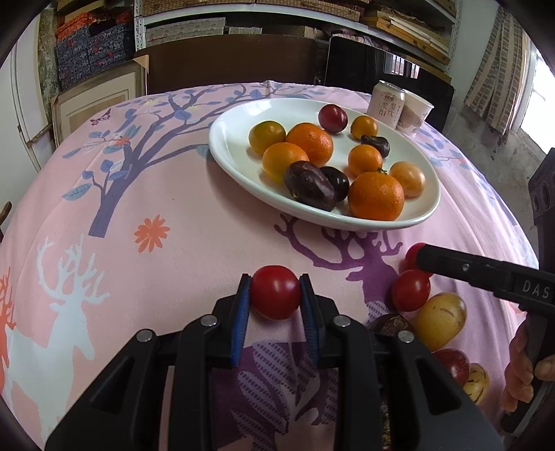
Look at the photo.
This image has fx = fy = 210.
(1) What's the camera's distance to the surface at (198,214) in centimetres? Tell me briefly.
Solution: 16.3cm or so.
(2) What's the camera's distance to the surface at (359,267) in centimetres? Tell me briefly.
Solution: 14.7cm or so.
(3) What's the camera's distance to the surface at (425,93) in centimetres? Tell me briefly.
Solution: 87.2cm or so.
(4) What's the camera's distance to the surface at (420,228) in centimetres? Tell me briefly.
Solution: 18.0cm or so.
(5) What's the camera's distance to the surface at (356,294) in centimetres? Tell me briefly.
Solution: 13.4cm or so.
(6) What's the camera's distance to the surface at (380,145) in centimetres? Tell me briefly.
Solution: 22.4cm or so.
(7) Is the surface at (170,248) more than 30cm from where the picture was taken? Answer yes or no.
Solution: no
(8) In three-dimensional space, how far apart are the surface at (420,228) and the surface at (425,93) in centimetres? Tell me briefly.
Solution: The distance is about 134.2cm.
